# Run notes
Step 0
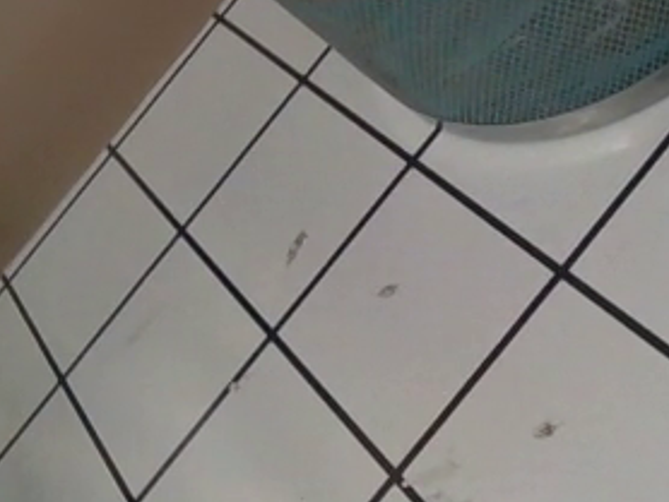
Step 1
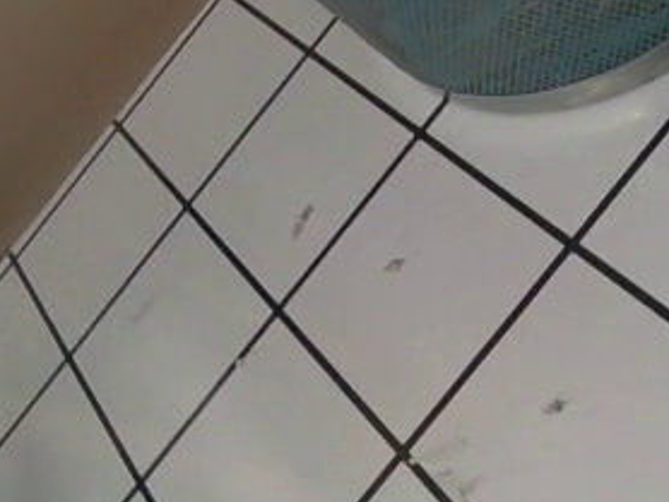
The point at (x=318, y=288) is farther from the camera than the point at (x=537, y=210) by 6 centimetres.
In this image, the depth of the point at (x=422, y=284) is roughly 38 centimetres.
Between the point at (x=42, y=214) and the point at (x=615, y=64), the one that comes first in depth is the point at (x=615, y=64).
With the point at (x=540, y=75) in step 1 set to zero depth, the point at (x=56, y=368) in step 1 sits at 15 centimetres.
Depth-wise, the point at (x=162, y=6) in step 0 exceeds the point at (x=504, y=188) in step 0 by 25 centimetres.
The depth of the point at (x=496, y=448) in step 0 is 34 centimetres.
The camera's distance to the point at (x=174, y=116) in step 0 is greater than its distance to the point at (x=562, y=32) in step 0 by 22 centimetres.
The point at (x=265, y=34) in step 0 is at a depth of 53 centimetres.
